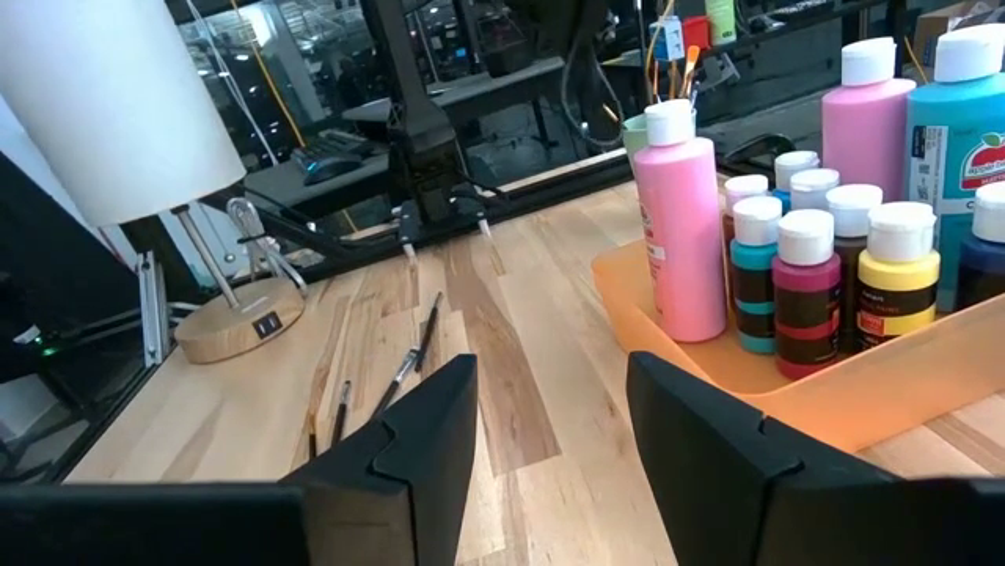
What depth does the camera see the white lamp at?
44.7 cm

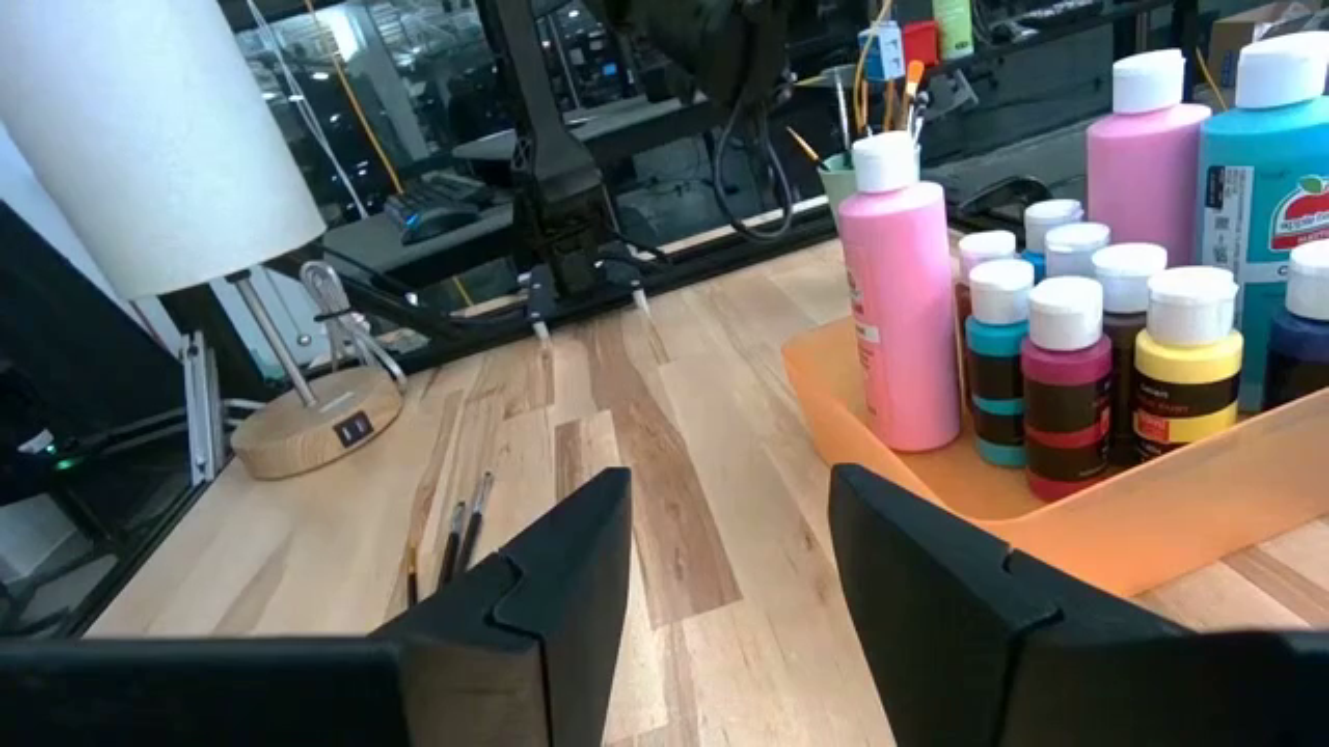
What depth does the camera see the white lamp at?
44.7 cm

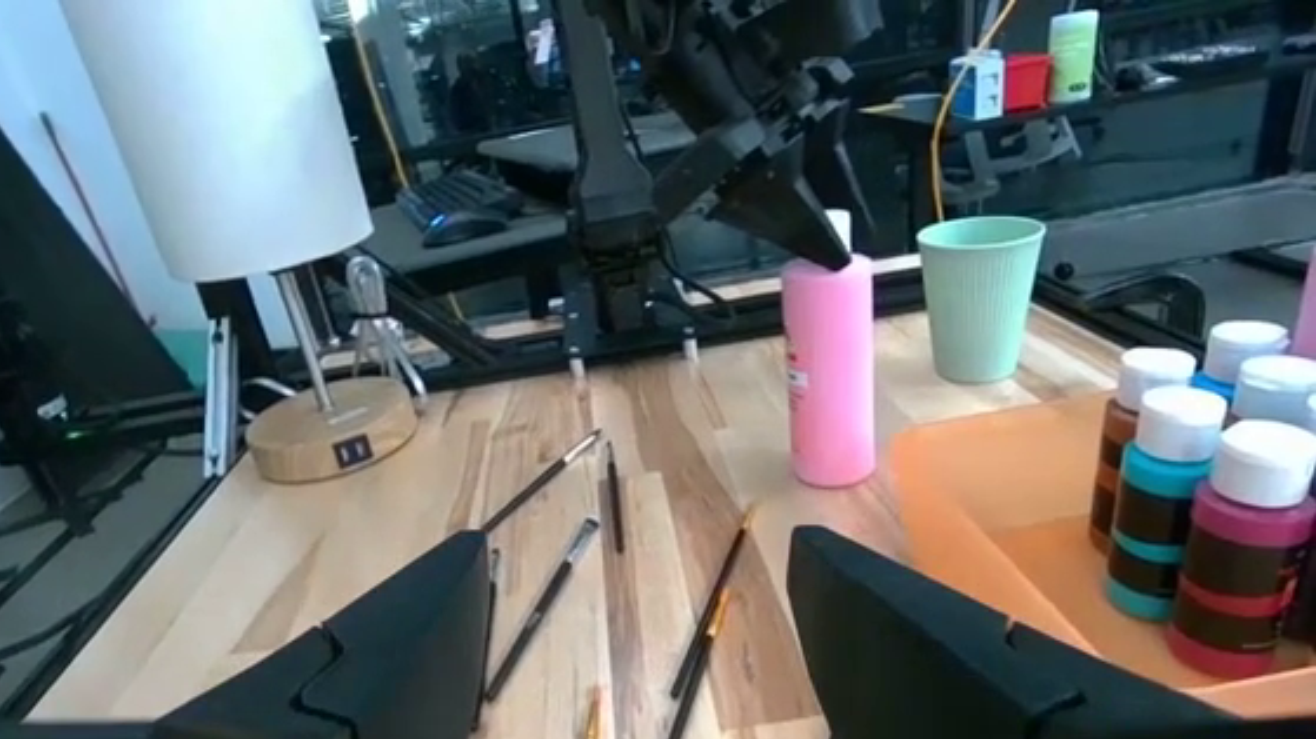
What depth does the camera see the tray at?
38.7 cm

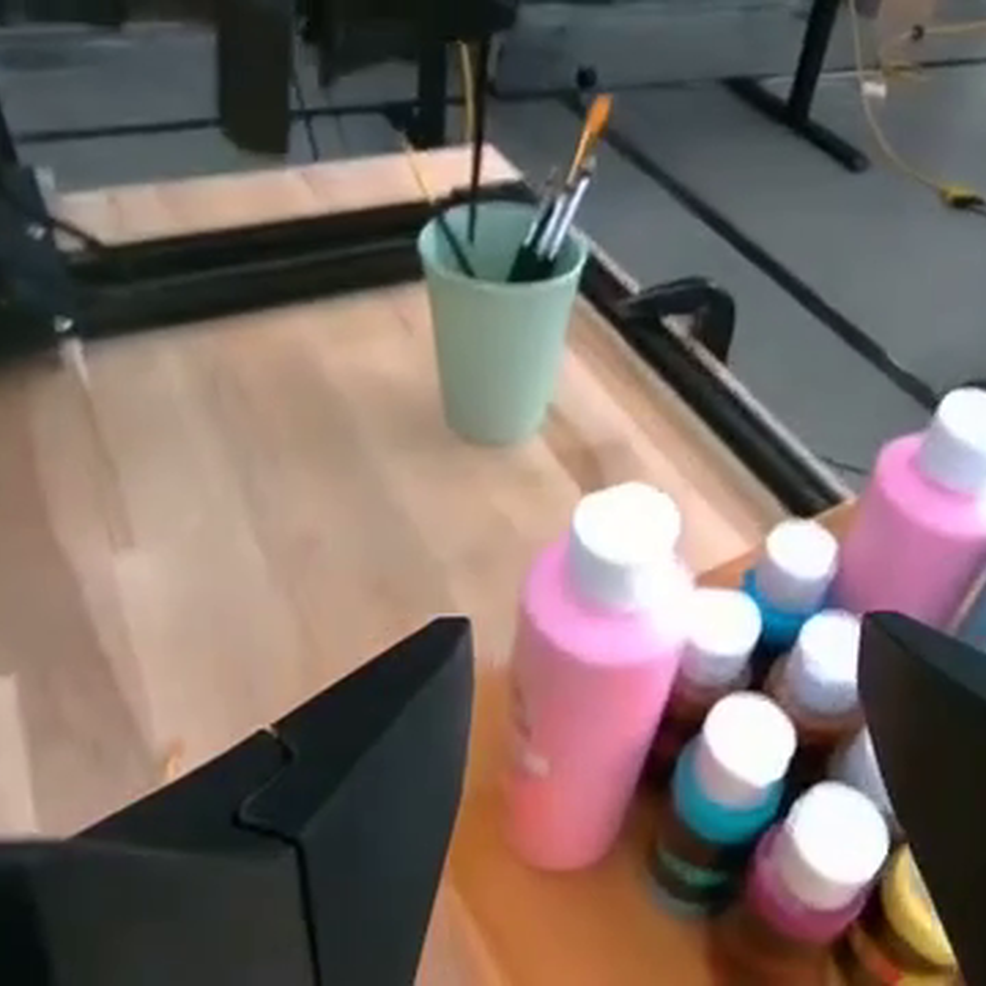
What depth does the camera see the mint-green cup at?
42.5 cm

